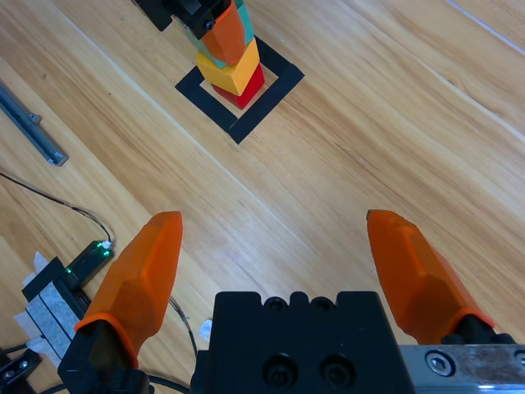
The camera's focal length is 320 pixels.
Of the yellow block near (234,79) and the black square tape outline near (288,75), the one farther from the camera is the black square tape outline.
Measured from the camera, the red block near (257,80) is 32.8 cm away.
